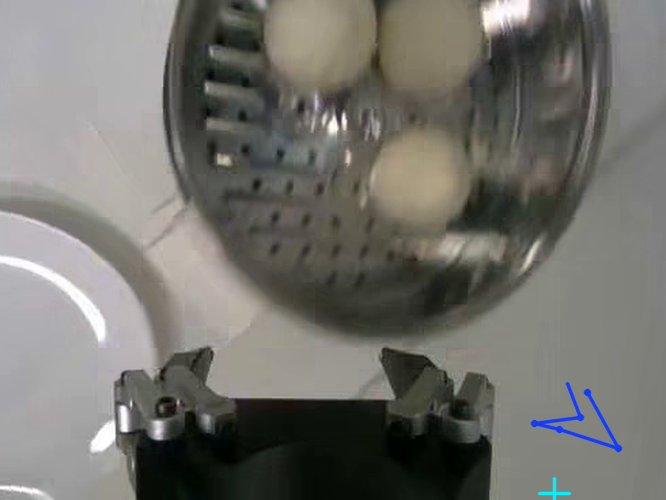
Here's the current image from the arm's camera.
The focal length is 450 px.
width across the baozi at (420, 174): 2.8 inches
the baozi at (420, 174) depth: 12.3 inches
